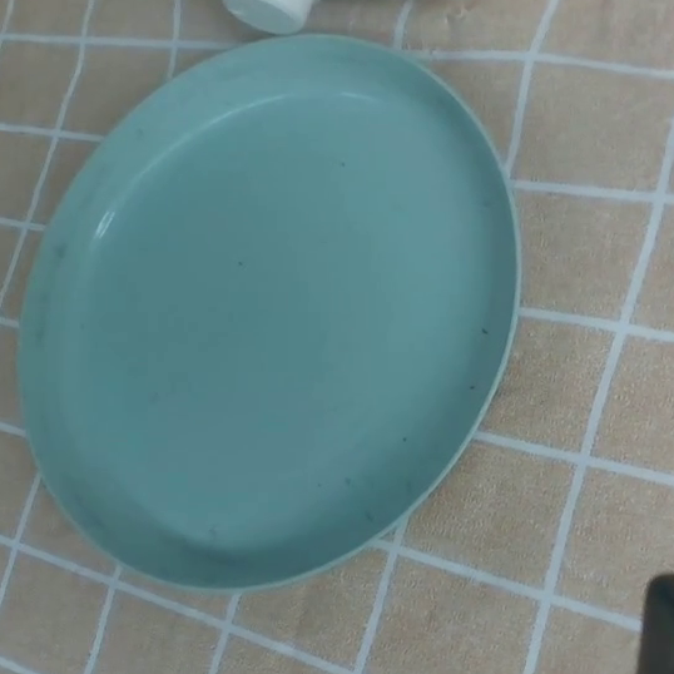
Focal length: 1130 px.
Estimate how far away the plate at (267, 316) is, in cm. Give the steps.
True size ≈ 18.8 cm
Edge pixels: (129, 565), (409, 60)
Size in the image = √((409 - 129)² + (565 - 60)²) = 577 px
Distance from the camera = focal length × true size / size in the image = 1130 × 18.8 / 577 = 36.8 cm
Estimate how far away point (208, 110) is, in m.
0.409
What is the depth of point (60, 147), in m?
0.457
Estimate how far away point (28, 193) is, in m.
0.460
